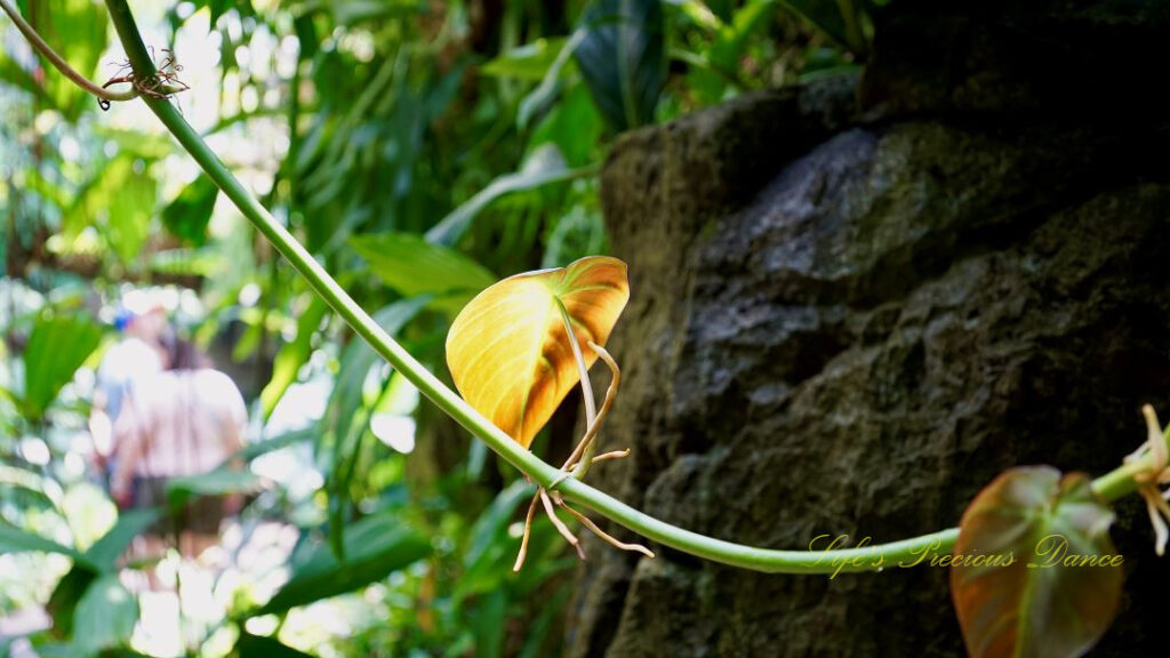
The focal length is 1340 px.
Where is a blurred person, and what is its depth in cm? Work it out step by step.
Pixel: (178, 444)
Opposite edges: (157, 553), (187, 344)
Size in pixels = sqrt((187 - 157)^2 + (553 - 344)^2) = 211 px
True size ≈ 75.0 cm
Distance = focal length * true size / size in pixels = 1340 * 75.0 / 211 = 476.3 cm
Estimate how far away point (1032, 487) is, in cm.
121.7
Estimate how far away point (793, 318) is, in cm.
213.1
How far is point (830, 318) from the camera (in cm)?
211.0
